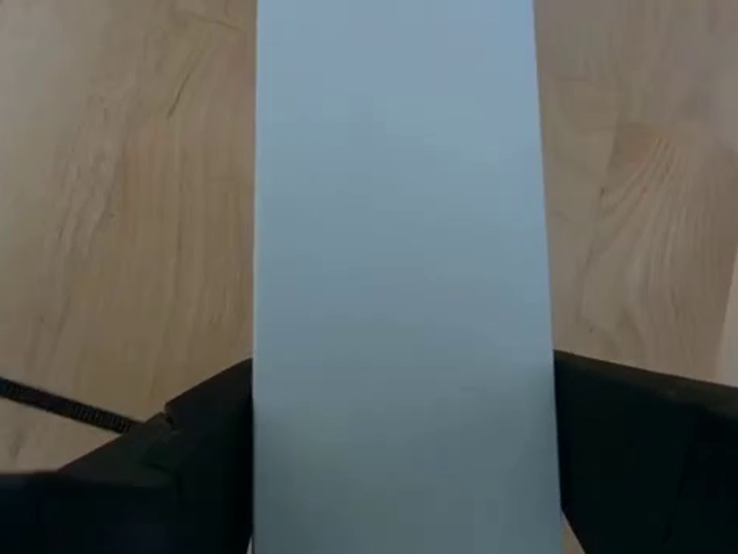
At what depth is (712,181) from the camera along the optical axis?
138mm

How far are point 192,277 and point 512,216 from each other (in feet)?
0.24

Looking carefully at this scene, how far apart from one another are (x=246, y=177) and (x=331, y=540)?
0.08 m

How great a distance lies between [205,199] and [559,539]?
102mm

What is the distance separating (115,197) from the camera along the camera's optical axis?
0.12 metres

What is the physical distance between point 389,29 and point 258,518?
0.281 ft

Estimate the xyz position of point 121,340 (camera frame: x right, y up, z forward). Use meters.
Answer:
(-0.058, -0.015, 0.117)

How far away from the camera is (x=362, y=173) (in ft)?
0.29

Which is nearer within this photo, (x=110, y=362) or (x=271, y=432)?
(x=271, y=432)

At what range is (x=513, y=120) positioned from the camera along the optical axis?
92 millimetres

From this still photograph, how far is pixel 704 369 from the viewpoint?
0.429 ft

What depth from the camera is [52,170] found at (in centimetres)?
11.9

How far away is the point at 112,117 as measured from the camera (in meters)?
0.12

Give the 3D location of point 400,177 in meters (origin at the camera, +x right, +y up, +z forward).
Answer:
(0.005, 0.017, 0.089)

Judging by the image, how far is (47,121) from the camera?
12.0cm

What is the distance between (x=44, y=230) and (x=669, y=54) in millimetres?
168

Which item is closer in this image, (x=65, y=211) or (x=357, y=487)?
(x=357, y=487)

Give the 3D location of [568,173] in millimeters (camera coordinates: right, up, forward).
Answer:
(52, 27, 134)

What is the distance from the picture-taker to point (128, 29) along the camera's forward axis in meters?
0.12

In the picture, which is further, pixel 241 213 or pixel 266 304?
pixel 241 213
